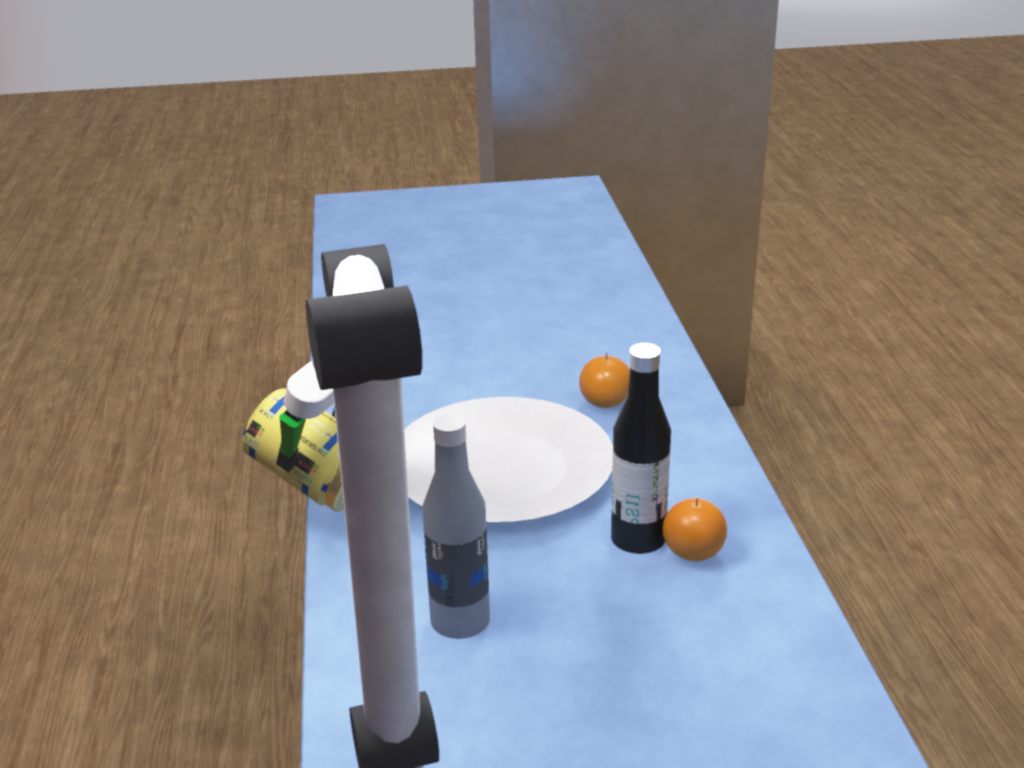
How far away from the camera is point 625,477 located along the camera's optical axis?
4.139 feet

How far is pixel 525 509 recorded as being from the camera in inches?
53.49

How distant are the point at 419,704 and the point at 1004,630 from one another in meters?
1.63

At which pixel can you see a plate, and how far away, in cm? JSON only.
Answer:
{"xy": [517, 455], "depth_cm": 146.7}

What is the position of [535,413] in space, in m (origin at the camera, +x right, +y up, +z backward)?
(0.029, -0.037, -1.530)

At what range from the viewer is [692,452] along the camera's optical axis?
1.47 meters

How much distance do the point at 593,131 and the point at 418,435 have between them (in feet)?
4.01

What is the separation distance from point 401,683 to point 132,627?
1.55 m

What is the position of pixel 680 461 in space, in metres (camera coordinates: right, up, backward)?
(0.201, -0.093, -1.455)

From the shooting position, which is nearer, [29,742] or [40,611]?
[29,742]

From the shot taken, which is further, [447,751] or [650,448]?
[650,448]

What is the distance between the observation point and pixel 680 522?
1262mm

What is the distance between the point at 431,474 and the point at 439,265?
60.6 cm

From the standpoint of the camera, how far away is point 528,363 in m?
1.67

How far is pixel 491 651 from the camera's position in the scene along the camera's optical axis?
46.37 inches

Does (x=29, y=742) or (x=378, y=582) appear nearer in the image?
(x=378, y=582)

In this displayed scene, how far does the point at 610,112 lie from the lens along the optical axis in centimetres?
250.9

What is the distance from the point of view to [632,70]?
247.2 centimetres
